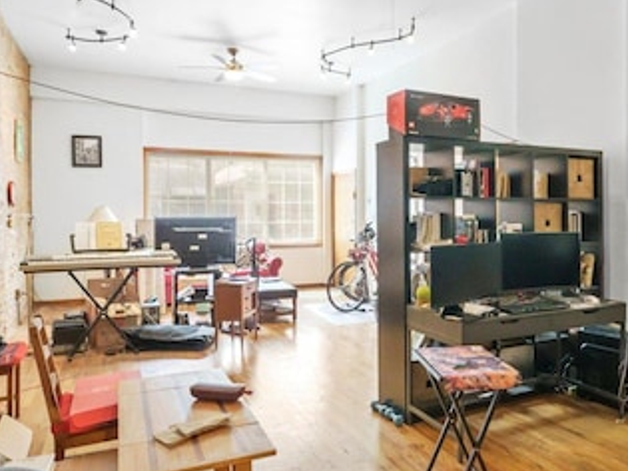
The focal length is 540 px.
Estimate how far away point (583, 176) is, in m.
4.14
